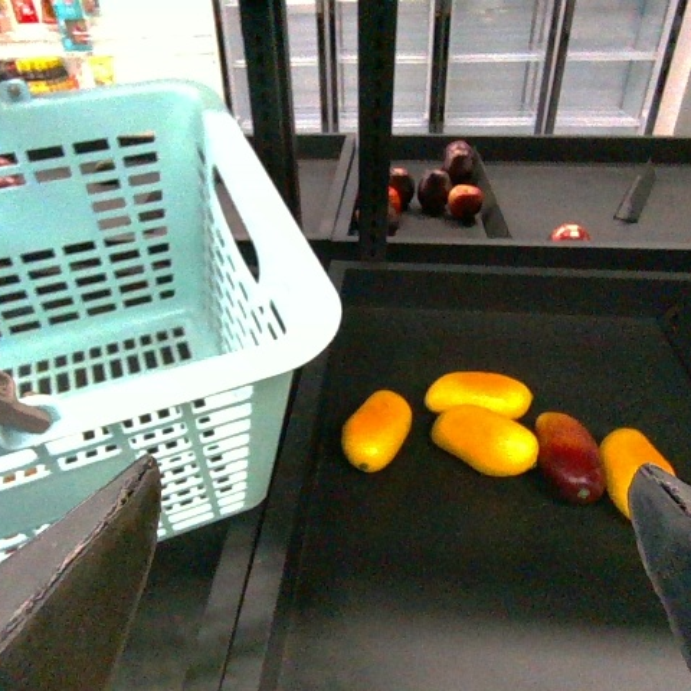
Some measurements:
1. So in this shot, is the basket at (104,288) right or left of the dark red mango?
left
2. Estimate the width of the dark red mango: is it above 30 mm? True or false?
true
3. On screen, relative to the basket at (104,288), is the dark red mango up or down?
down
